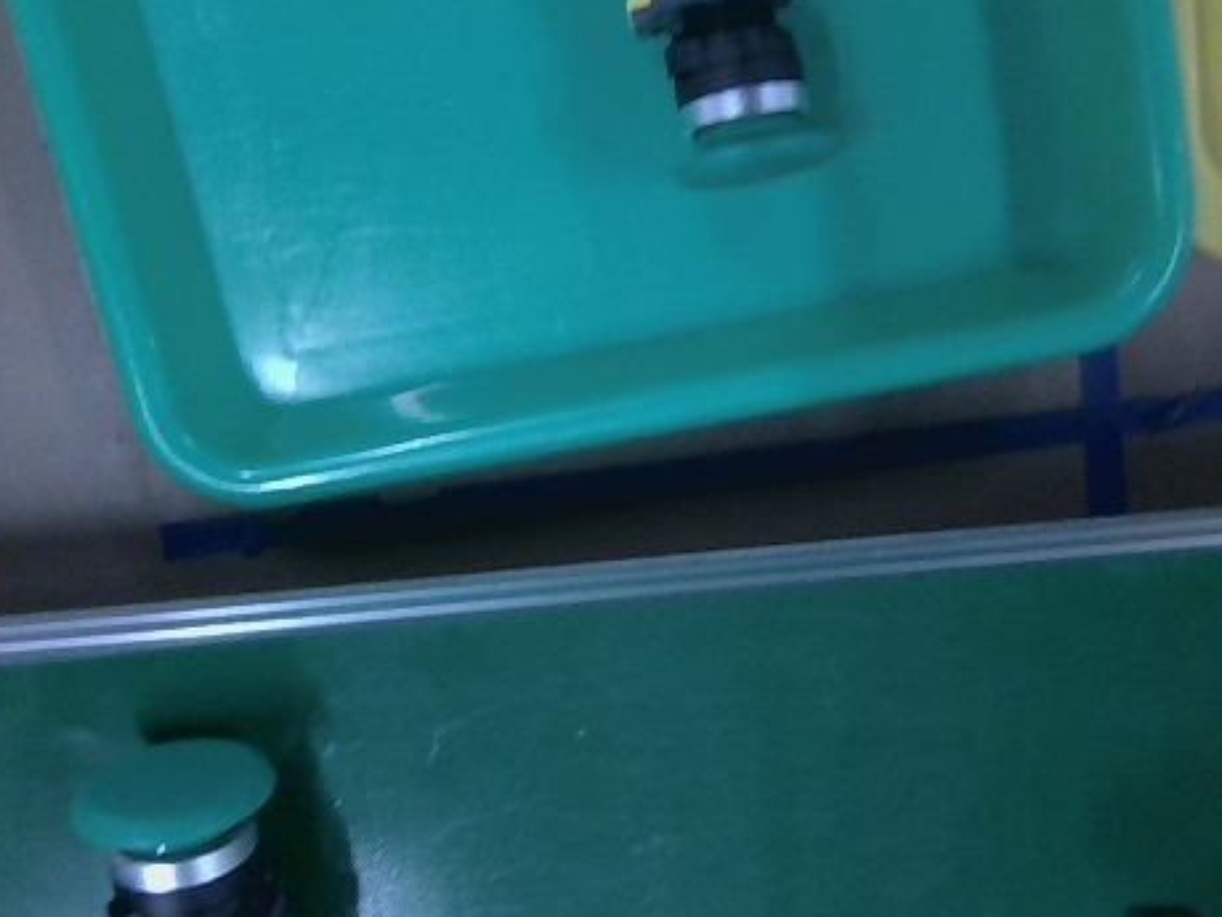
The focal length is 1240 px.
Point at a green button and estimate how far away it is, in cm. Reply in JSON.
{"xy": [168, 801], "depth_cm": 25.6}
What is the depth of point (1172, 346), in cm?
31.6
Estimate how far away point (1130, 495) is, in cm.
32.5
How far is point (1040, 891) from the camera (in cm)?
27.4
